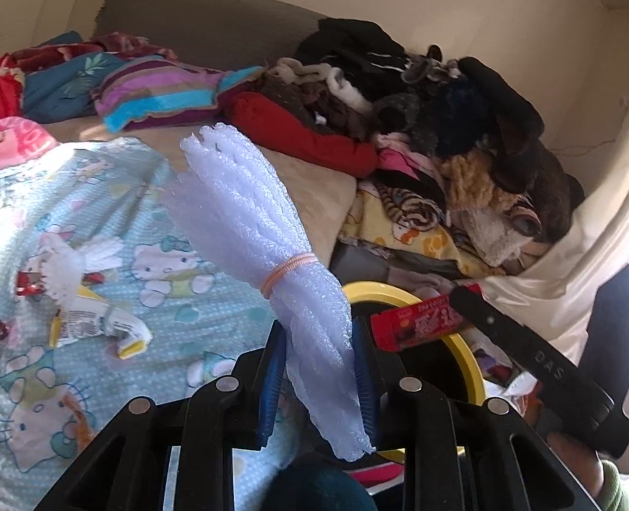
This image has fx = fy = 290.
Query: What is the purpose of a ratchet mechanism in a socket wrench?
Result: It allows the handle to turn the fastener in one direction while swinging back freely in the other.
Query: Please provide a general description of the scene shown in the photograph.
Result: The photograph shows a cluttered room with a bed or couch covered in patterned fabric and cushions, beside a large heap of clothes. In the foreground, a black gripper is positioned around a translucent, textured bundle tied near its middle. A second black tool appears on the right near a red packet, above a round container with a yellow rim.
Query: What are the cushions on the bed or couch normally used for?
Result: Resting or supporting the body
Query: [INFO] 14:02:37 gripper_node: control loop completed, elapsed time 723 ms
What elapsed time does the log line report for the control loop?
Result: 723 ms
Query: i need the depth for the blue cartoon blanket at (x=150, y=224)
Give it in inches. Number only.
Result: 13.8
